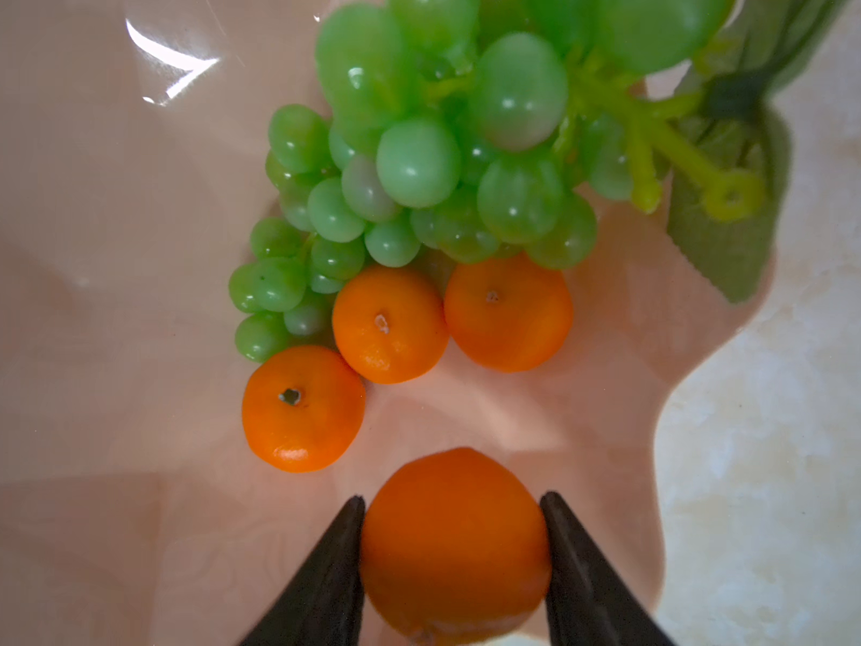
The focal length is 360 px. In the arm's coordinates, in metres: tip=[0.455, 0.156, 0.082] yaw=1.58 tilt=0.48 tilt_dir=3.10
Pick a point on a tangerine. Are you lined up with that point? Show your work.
Tangerine: at (455, 550)
Spot straight below the gripper: (458, 518)
Error right in the image ≈ -0.002 m
Error up in the image ≈ 0.006 m, ignoring height (the point only appears below the landing spot because of the viewpoint)
Image right, in the arm's axes = (cos(yaw), sin(yaw)) = (cos(1.58), sin(1.58)) = (-0.009, 1.000)
Image up, in the arm's axes = (-sin(yaw), cos(yaw)) = (-1.000, -0.009)
Move = error right * image right + error up * image up = -0.002 * (-0.009, 1.000) + 0.006 * (-1.000, -0.009) = (-0.006, -0.002) m
New position = tip + move = (0.455, 0.156) + (-0.006, -0.002) = (0.449, 0.154) m
Length of the move = sqrt((-0.006)^2 + (-0.002)^2) = 0.006 m
Lined up (within 0.02 m)? 0.006 < 0.02, so yes
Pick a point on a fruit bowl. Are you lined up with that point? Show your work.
Fruit bowl: at (121, 512)
Spot straight below the gripper: (458, 518)
Error right in the image ≈ -0.112 m
Error up in the image ≈ -0.012 m
Image right, in the arm's axes = (cos(yaw), sin(yaw)) = (cos(1.58), sin(1.58)) = (-0.009, 1.000)
Image up, in the arm's axes = (-sin(yaw), cos(yaw)) = (-1.000, -0.009)
Move = error right * image right + error up * image up = -0.112 * (-0.009, 1.000) + (-0.012) * (-1.000, -0.009) = (0.013, -0.112) m
New position = tip + move = (0.455, 0.156) + (0.013, -0.112) = (0.468, 0.044) m
Length of the move = sqrt(0.013^2 + (-0.112)^2) = 0.113 m
Lined up (within 0.02 m)? 0.113 >= 0.02, so no
